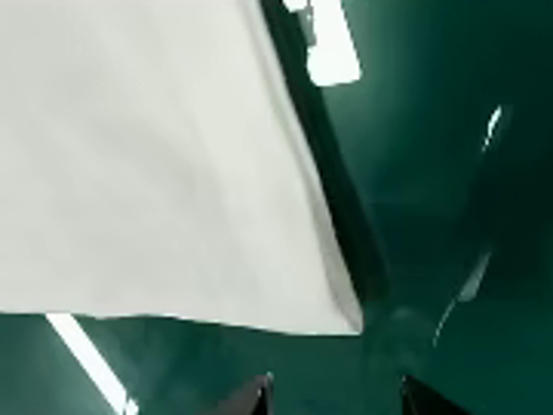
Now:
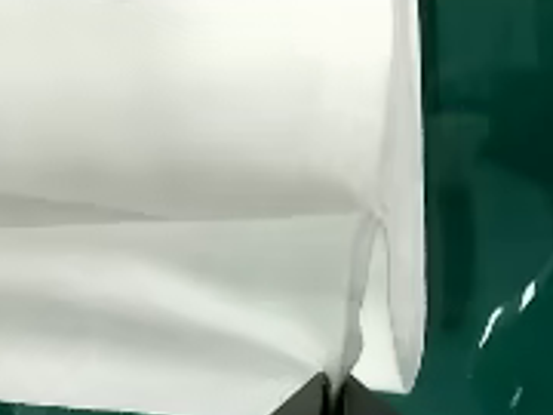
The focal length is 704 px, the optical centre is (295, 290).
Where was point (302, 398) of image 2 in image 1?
on the gripper
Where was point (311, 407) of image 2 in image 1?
on the gripper
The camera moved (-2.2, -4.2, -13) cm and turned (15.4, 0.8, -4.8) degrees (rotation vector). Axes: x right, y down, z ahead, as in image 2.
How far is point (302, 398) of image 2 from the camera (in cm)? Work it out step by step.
Match in image 1: it moves with the camera, so can't triangulate
Depth ~ 14.9 cm
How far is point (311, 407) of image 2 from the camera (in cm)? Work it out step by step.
Match in image 1: it moves with the camera, so can't triangulate
Depth ~ 14.4 cm
